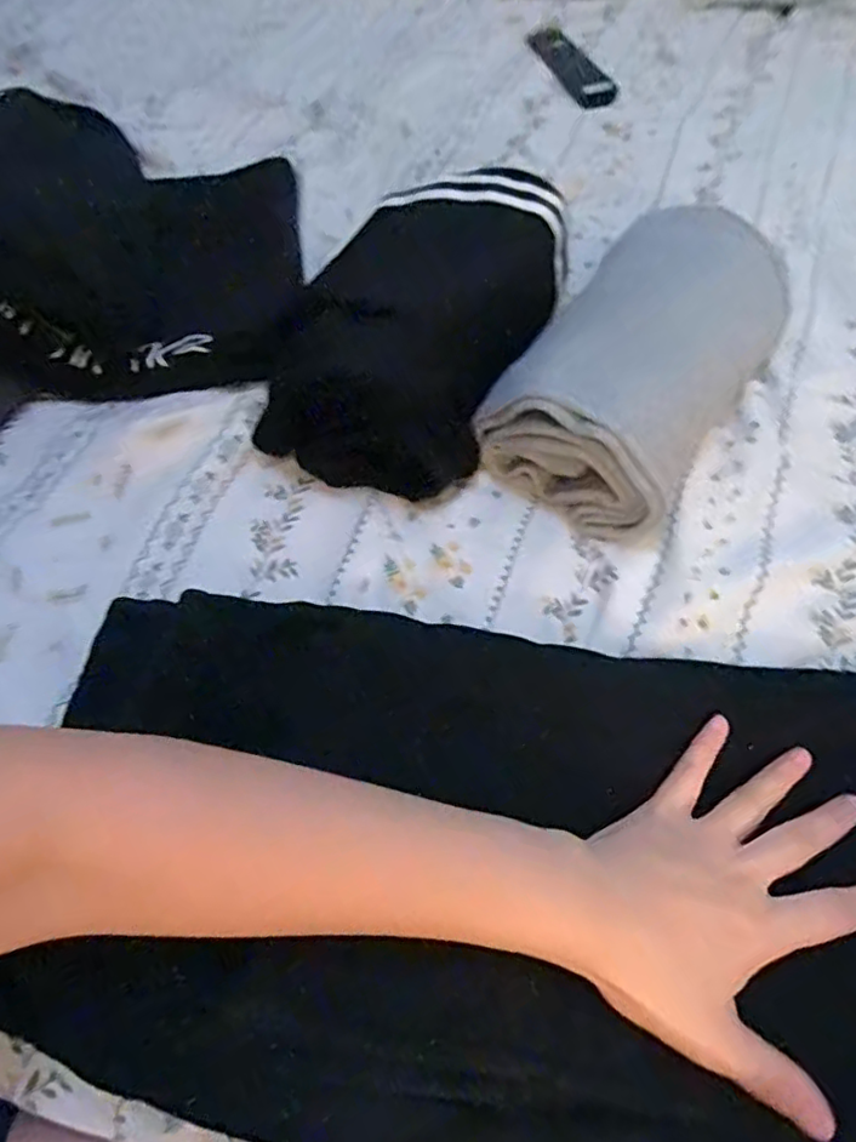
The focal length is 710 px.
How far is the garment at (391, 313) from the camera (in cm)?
48.8
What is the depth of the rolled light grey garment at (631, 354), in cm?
47.9
